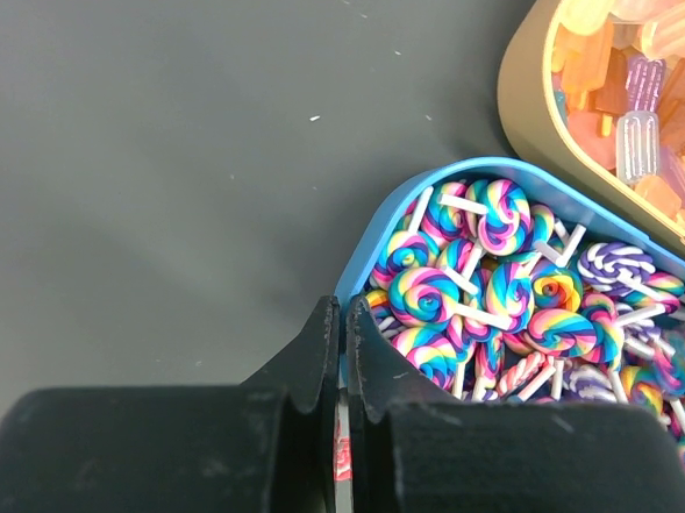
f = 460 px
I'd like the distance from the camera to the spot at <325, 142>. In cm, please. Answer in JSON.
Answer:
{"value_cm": 17.5}
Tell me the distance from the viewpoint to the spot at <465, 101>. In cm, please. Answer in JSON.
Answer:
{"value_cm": 18.0}
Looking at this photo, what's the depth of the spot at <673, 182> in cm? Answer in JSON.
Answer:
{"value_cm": 17.7}
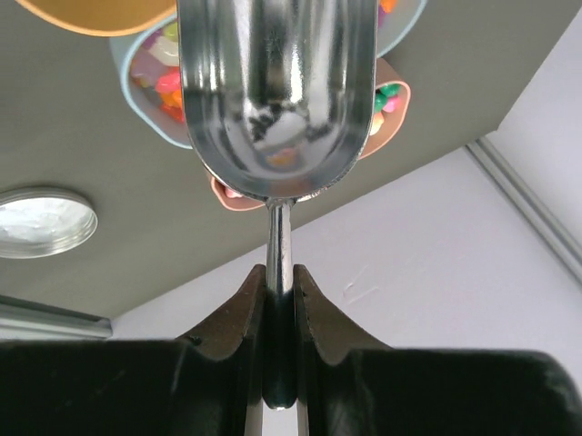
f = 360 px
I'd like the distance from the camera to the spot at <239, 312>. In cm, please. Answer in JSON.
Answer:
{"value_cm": 9.2}
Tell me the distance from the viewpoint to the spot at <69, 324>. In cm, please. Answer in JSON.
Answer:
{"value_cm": 51.2}
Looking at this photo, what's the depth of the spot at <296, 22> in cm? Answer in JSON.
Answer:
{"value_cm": 10.5}
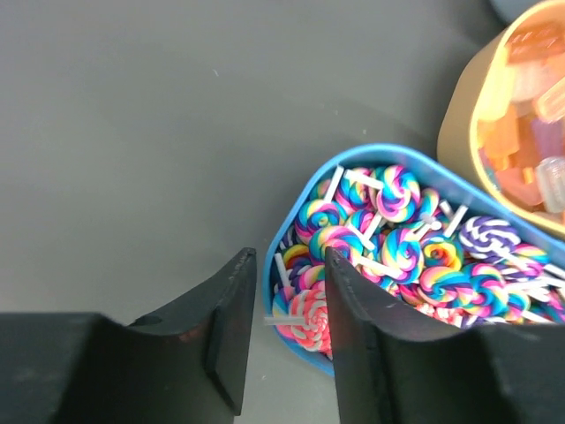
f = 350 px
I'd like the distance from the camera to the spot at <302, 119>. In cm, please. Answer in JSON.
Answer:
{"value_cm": 18.9}
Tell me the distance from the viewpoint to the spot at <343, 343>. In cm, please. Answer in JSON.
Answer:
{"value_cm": 9.4}
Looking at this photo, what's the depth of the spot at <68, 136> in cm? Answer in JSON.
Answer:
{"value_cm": 18.6}
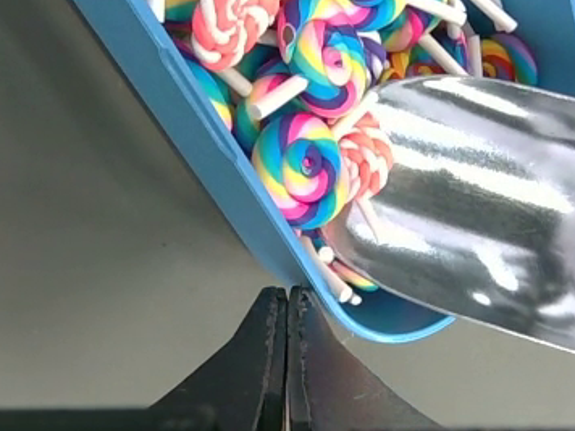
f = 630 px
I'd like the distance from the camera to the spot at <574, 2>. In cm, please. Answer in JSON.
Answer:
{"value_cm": 16.2}
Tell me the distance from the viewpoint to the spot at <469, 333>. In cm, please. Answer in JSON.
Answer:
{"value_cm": 25.4}
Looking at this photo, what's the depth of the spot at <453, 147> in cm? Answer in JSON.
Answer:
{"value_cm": 14.9}
